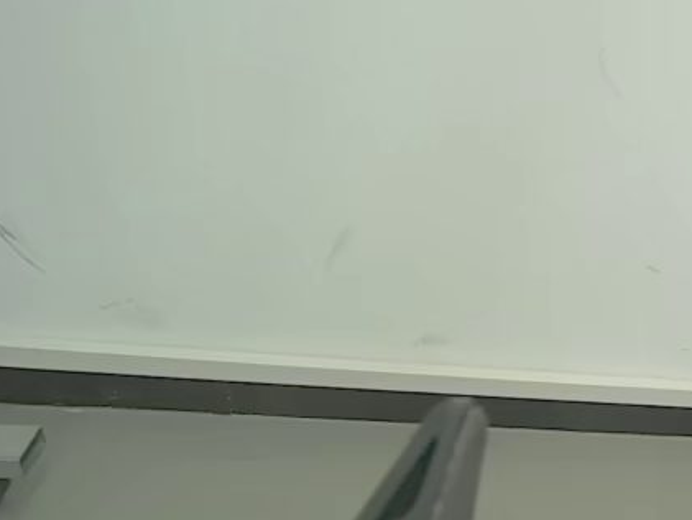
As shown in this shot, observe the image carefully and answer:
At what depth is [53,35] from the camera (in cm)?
70.4

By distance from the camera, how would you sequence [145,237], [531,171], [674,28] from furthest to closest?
[145,237] > [531,171] > [674,28]

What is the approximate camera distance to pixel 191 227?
0.765 m

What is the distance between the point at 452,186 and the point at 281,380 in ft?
0.847

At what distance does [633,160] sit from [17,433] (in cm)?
53.8

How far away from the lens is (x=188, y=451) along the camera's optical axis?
31.95 inches

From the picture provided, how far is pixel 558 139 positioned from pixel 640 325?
20.4 centimetres

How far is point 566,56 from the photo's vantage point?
636mm

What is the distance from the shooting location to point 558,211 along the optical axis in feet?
2.290

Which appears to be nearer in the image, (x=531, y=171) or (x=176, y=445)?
(x=531, y=171)

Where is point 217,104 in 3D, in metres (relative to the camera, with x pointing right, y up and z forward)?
(-0.092, 0.118, 0.708)

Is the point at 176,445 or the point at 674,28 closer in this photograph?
the point at 674,28

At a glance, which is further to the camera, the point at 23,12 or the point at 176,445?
the point at 176,445

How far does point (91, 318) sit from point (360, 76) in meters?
0.342

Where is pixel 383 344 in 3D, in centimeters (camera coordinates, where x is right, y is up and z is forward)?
(3.5, -8.0, 79.6)

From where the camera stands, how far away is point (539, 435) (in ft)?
2.658

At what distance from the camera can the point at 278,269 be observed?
30.43 inches

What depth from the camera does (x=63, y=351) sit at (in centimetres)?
83.8

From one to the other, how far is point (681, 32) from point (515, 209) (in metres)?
0.202

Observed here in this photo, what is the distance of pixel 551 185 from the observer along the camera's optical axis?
2.254ft

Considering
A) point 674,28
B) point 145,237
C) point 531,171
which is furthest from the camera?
point 145,237

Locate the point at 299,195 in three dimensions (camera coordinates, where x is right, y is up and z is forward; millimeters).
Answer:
(-34, 53, 733)

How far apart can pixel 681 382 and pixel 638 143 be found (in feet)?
0.862
